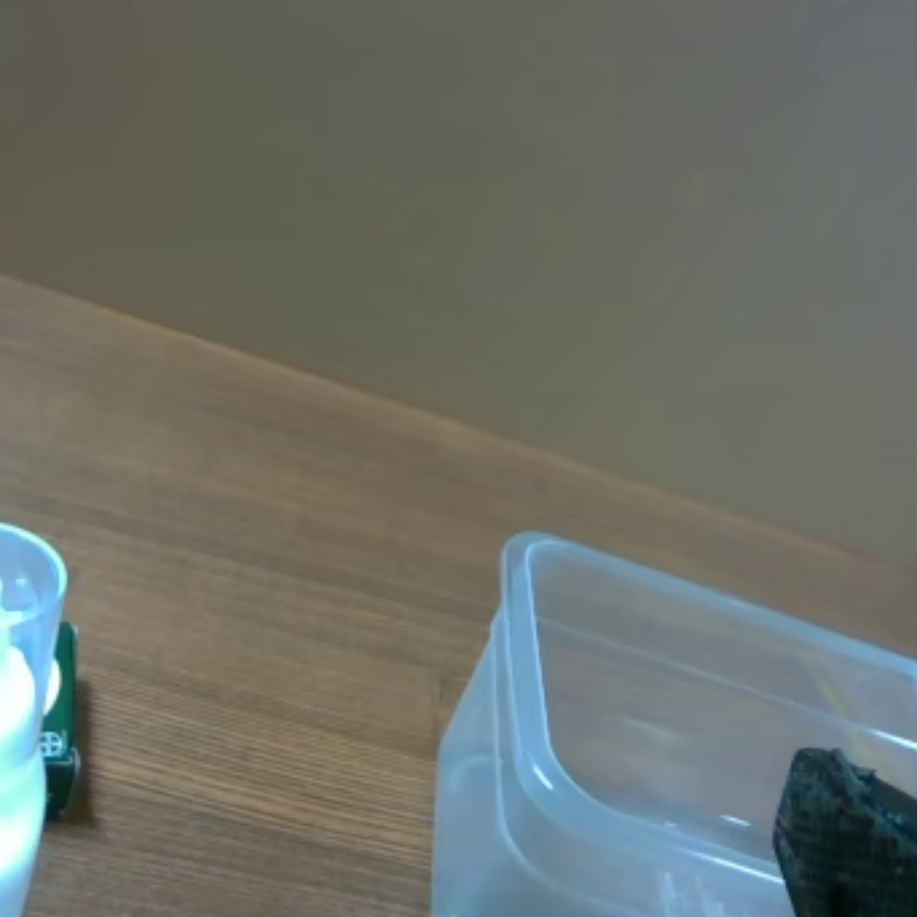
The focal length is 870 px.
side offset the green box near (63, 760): 9 centimetres left.
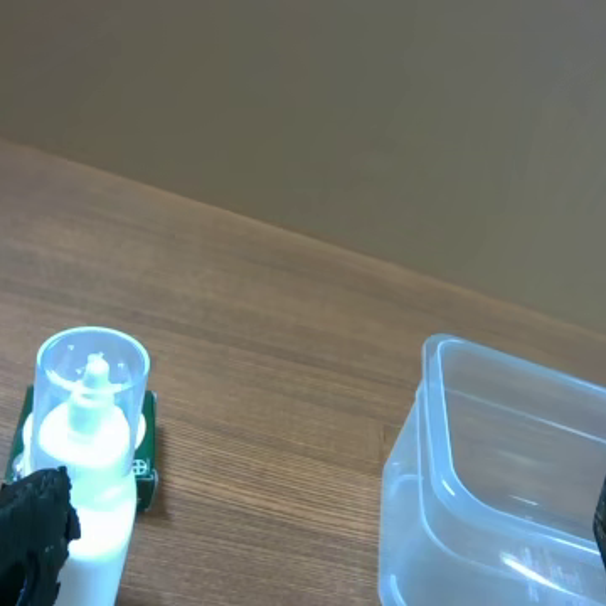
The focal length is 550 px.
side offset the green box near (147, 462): 9 centimetres left.
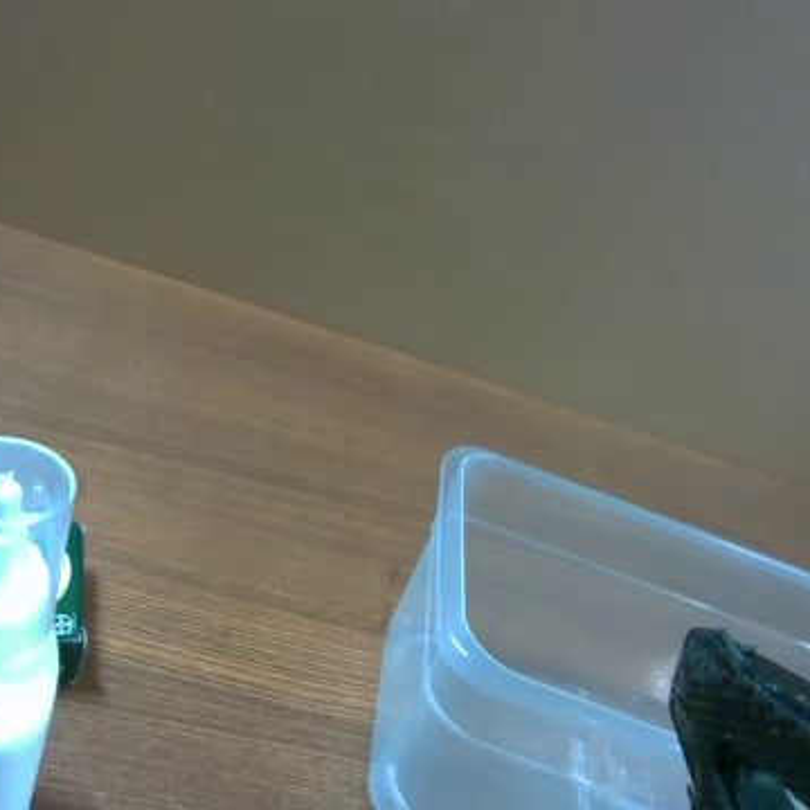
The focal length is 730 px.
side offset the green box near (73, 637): 9 centimetres left.
